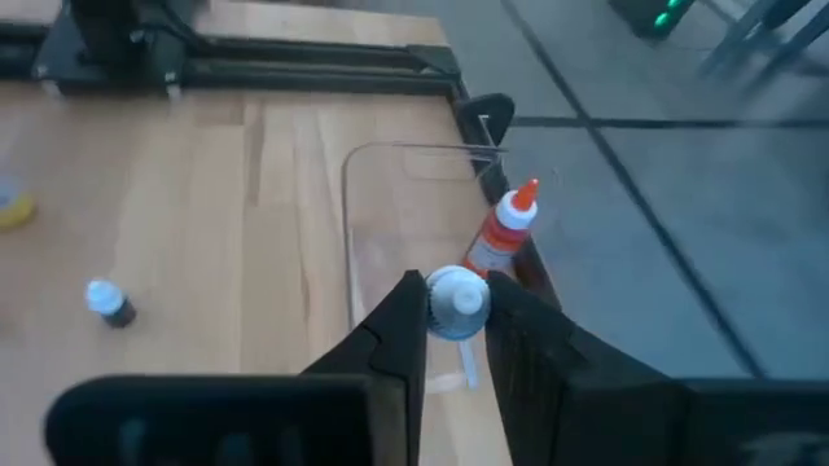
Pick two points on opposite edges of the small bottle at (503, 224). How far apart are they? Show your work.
Physical size ≈ 2.9 cm
Edges: (489, 216), (525, 238)
Apparent size = sqrt((525 - 489)^2 + (238 - 216)^2) = 42 px
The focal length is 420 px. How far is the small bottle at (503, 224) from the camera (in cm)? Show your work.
Depth = focal length * physical size / apparent size = 420 * 2.9 / 42 = 29.0 cm
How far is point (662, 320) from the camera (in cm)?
138.1
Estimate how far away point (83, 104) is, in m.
0.391
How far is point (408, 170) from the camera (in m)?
0.415
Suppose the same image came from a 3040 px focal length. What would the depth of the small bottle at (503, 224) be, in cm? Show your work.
Depth = focal length * physical size / apparent size = 3040 * 2.9 / 42 = 209.9 cm
